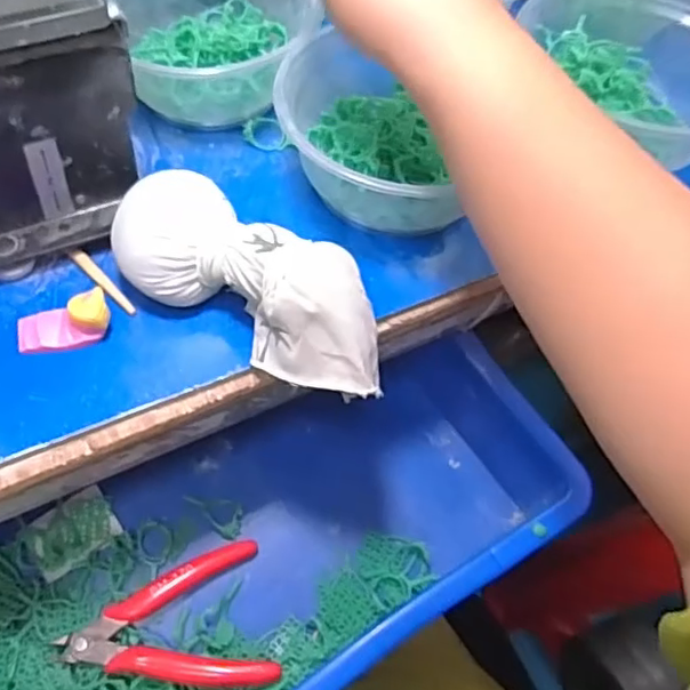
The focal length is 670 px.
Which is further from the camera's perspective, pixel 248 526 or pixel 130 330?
pixel 248 526

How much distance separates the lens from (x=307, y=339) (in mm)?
301

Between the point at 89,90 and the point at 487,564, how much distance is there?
0.297 metres

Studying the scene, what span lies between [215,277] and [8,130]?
0.365ft

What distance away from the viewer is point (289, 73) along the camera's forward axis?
34.2 centimetres

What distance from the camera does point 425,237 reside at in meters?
0.373

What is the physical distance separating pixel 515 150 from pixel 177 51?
0.792 feet

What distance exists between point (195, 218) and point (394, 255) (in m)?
0.111

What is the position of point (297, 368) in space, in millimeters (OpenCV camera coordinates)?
(-23, 10, 308)

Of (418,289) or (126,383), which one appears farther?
(418,289)

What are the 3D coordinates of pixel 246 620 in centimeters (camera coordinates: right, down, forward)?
(-5.9, 15.8, 40.0)

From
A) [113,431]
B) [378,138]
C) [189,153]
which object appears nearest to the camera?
[113,431]

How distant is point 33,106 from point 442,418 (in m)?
0.316

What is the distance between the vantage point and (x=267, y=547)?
42.1cm

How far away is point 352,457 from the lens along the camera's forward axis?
17.47 inches

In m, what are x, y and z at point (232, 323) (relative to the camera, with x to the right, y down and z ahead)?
(-0.057, -0.011, 0.329)

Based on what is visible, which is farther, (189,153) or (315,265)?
(189,153)

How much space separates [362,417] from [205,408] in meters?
0.159

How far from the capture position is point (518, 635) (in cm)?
87.4

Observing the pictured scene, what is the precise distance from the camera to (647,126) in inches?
15.36

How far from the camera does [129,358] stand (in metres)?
0.313

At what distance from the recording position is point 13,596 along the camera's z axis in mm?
375

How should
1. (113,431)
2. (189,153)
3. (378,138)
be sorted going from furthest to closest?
(189,153) → (378,138) → (113,431)
